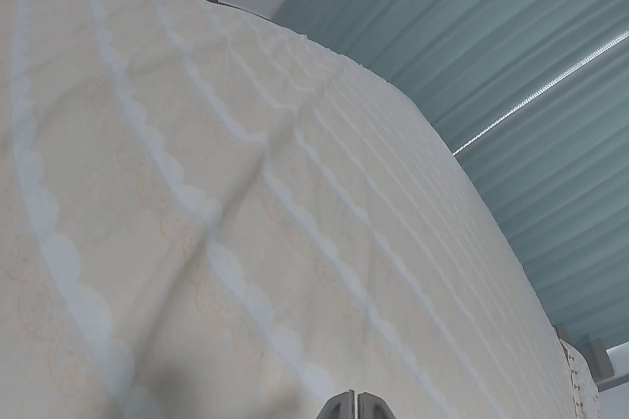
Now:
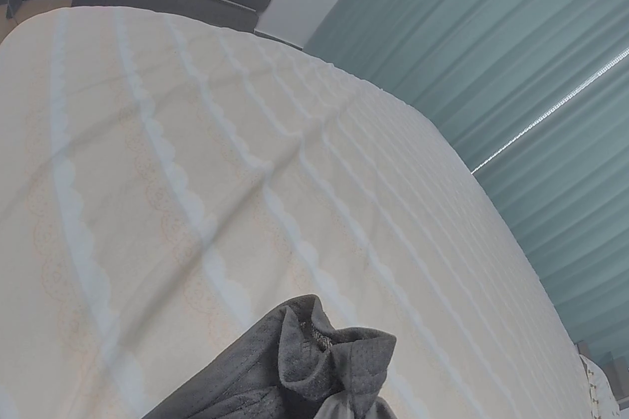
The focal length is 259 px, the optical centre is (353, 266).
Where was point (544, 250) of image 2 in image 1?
[527, 234]
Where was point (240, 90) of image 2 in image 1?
[179, 75]
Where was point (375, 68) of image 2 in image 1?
[351, 40]
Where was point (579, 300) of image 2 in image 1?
[561, 284]
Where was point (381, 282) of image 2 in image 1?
[383, 347]
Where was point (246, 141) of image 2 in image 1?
[181, 160]
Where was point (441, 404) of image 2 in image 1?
out of view
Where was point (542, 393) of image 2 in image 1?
[537, 403]
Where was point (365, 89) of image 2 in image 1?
[344, 65]
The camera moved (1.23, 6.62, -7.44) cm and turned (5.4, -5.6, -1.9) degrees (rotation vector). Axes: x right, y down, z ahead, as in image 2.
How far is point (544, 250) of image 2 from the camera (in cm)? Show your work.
In image 1: (527, 234)
Lens distortion: too large to triangulate
Depth by eye ≈ 128.4 cm
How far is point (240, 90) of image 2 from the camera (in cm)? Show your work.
In image 1: (179, 75)
Lens distortion: too large to triangulate
Depth by eye ≈ 26.9 cm
